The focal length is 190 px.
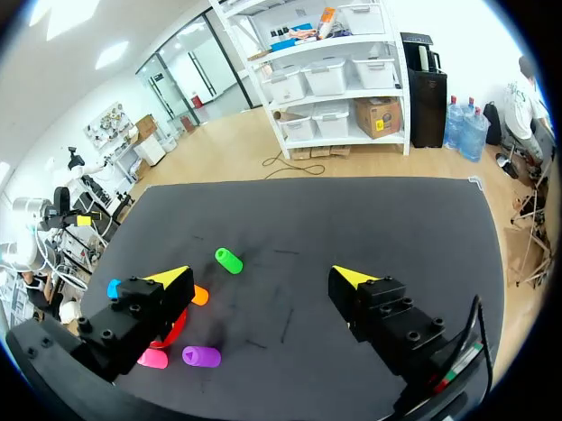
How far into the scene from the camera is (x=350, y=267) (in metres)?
0.27

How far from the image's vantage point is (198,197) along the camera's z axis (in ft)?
1.74

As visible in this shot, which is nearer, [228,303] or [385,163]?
[228,303]

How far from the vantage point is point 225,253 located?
0.979 feet

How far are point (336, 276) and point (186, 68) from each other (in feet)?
13.68

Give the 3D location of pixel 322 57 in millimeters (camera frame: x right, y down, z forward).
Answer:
(370, -1253, 1168)

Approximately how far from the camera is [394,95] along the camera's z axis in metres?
0.92

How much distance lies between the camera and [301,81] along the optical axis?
3.578 ft

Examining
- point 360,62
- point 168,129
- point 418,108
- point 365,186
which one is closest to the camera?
point 365,186

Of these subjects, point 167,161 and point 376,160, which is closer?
point 376,160

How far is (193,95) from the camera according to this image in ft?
10.21

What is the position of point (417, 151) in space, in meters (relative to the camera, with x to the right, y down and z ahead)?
(1.158, -0.482, 1.249)

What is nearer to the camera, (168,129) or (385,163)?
(385,163)

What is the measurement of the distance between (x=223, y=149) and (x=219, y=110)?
161.3 cm

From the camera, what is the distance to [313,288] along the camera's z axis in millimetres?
269

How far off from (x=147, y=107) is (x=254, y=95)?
8.092 ft

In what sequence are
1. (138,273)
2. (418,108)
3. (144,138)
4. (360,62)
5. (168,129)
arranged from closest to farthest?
(138,273) → (360,62) → (418,108) → (144,138) → (168,129)

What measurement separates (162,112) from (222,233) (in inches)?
177.67

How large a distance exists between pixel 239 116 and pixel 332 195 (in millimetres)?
3352

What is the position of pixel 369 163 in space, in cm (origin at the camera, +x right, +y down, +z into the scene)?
(70.3, -36.2, 136.3)

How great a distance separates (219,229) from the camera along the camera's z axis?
414mm

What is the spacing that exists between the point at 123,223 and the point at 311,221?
0.81 metres

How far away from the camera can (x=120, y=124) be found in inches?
99.11
